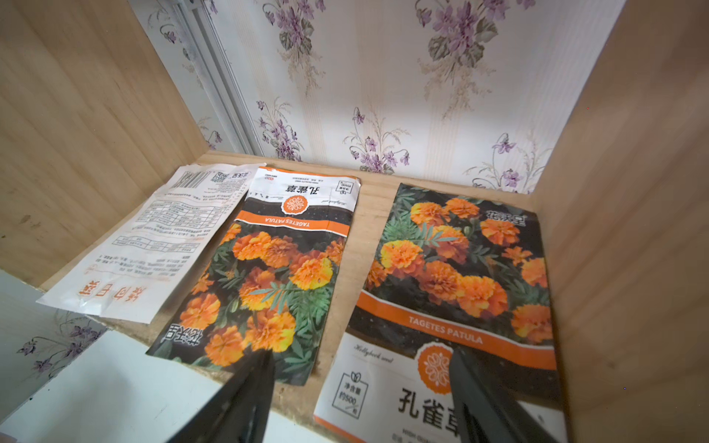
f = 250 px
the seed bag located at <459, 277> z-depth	6.6 inches
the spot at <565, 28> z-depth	8.8 inches
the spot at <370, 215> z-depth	8.5 inches
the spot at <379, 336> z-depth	5.8 inches
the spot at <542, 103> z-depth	10.5 inches
